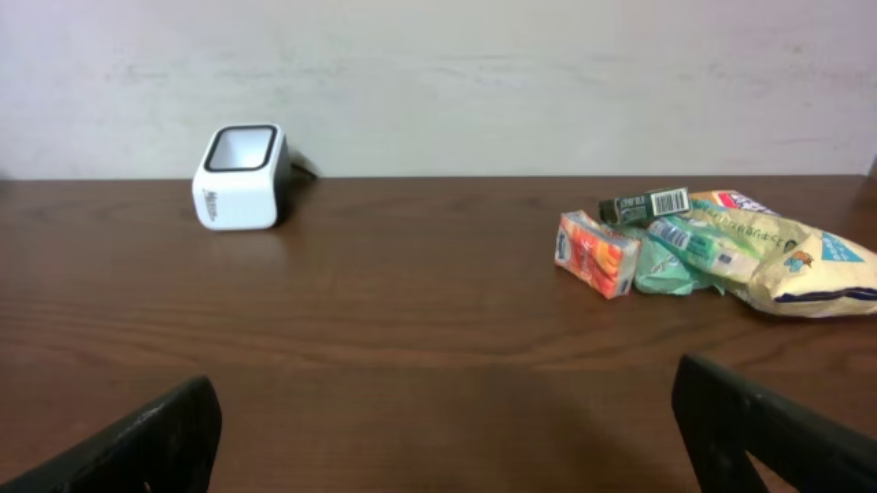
> In the photo, does the teal pouch appear to the left of the hand?
Nope
> need to line the fingers up with the orange pack, which way, left or right? Use a full sentence.
For alignment with the orange pack, the direction of travel is right.
> How far must the jaws travel forward to reach the level of the yellow bag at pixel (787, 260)? Use a full sentence.
Moving straight along its axis, the tool tip reaches the level of the yellow bag after 8.4 in.
> Relative to my gripper, is the dark green box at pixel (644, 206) on the left or the right? Use a full sentence.
To reach the dark green box, the hand has to go right.
> Left or right of the claw is the yellow bag? Use a full sentence.
To reach the yellow bag, the hand has to go right.
> Compute the distance along the gripper's forward axis from the finger tips to the dark green box. Use a full sentence.
The remaining forward travel before the fingers are even with the dark green box is 11.8 in.
> Would a 6 in advance of the TCP along its approach vector fall short of the teal pouch?
Yep
